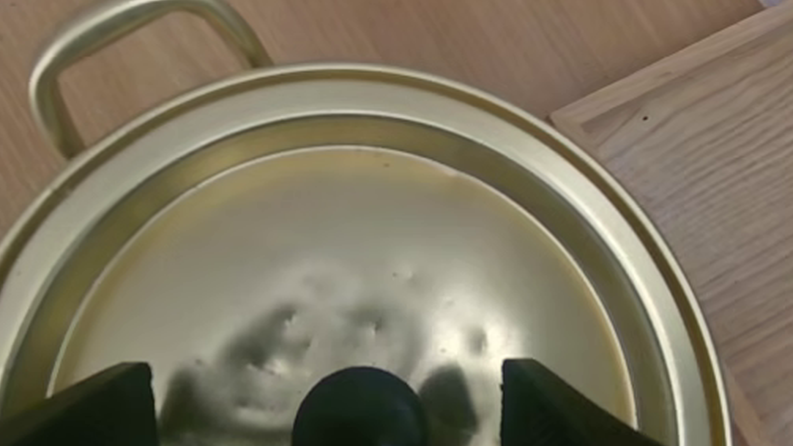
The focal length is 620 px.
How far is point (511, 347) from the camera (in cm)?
14.0
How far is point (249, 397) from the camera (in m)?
0.129
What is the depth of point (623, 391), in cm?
14.4
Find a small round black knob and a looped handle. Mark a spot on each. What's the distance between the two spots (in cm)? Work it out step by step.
Small round black knob: pixel (360, 440), depth ~ 10.5 cm
Looped handle: pixel (125, 13), depth ~ 13.0 cm
Difference across the image ~ 9.7 cm
Depth difference = 13.0 - 10.5 = 2.5 cm
Distance = sqrt(difference across the image**2 + depth difference**2) = sqrt(9.7**2 + 2.5**2) = 10.0 cm
